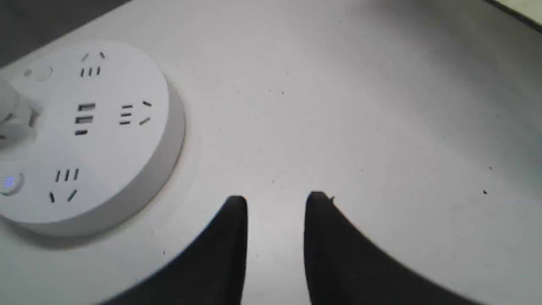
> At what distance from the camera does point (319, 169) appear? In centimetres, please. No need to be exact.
about 26 cm
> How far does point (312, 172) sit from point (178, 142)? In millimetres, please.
about 97 mm
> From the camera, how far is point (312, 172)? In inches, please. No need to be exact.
about 10 in
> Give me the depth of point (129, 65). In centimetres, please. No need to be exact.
about 28 cm
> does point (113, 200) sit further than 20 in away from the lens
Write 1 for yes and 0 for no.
0
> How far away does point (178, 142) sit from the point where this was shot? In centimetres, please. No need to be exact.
about 27 cm
